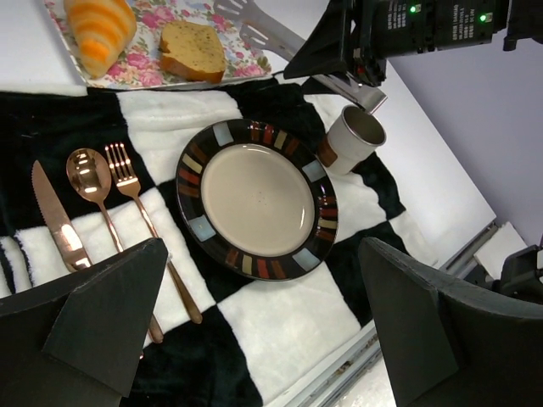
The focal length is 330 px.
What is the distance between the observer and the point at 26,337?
0.065m

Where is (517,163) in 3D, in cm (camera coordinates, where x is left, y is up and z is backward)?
(-50.6, 9.4, -68.3)

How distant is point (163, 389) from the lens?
11.53 inches

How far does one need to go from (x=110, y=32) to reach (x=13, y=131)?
0.170 meters

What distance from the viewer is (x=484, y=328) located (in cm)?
6.1

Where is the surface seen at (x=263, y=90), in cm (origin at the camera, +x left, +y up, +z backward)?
(1.6, 18.5, -51.8)

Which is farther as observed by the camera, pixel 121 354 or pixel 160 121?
pixel 160 121

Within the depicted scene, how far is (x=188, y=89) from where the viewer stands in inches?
18.19

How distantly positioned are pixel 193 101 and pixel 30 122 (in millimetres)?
180

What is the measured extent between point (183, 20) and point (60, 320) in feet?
1.690

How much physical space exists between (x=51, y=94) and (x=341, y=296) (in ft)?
1.342

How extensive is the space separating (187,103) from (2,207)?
0.227 metres

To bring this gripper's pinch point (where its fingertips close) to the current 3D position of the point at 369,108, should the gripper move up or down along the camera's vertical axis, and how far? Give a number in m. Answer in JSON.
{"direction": "up", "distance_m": 0.121}

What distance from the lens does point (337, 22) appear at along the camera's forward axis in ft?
1.107

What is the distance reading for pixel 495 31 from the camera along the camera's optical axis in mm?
292

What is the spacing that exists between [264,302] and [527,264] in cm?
36.2

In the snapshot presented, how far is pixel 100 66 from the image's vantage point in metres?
0.397

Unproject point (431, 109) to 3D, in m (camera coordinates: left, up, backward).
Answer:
(-0.368, 0.230, -0.770)

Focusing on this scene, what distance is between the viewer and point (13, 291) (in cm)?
27.7

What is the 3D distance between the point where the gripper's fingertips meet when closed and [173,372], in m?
0.221

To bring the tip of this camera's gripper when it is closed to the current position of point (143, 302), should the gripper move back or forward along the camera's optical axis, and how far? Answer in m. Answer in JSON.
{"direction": "back", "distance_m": 0.027}

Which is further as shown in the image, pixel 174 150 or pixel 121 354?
pixel 174 150

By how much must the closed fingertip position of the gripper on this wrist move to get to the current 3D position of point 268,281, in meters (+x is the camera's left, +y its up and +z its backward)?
(0.000, -0.065, -0.219)

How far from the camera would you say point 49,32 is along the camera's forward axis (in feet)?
1.319

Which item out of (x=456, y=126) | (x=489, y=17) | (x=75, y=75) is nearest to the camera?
(x=489, y=17)

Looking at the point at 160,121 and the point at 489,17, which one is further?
the point at 160,121

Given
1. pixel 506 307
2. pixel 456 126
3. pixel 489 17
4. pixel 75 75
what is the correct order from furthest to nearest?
pixel 456 126 > pixel 75 75 > pixel 489 17 > pixel 506 307
